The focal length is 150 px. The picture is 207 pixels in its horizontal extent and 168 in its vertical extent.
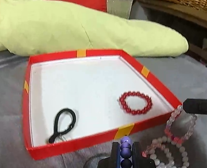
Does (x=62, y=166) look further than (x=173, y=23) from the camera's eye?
No

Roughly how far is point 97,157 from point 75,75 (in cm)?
20.0

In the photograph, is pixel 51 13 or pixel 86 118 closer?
pixel 86 118

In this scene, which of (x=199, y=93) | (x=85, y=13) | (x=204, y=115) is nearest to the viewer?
(x=204, y=115)

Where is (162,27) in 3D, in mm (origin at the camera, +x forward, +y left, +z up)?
(529, -223, 233)

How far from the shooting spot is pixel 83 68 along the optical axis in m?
0.367

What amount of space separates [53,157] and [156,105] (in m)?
0.211

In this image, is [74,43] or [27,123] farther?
[74,43]

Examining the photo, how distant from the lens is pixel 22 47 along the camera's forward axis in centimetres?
36.3

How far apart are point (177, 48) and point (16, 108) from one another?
1.839 feet

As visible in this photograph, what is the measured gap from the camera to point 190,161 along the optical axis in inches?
7.04

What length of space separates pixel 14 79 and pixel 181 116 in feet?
1.278

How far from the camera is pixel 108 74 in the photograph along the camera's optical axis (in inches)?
13.86

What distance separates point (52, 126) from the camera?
8.44 inches

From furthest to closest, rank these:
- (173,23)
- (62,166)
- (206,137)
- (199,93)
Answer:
(173,23) → (199,93) → (206,137) → (62,166)

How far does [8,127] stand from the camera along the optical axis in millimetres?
204

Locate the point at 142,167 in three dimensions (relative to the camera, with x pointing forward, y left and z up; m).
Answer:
(0.076, -0.023, -0.050)

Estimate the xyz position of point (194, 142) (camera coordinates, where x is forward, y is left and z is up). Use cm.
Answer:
(20.9, -15.8, -9.9)

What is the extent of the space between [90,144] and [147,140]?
0.088m

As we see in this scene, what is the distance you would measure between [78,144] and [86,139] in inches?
0.52

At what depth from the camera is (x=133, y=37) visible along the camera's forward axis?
0.455 meters

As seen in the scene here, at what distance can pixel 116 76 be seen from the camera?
0.347 m

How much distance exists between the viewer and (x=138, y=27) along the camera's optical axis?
0.481 m
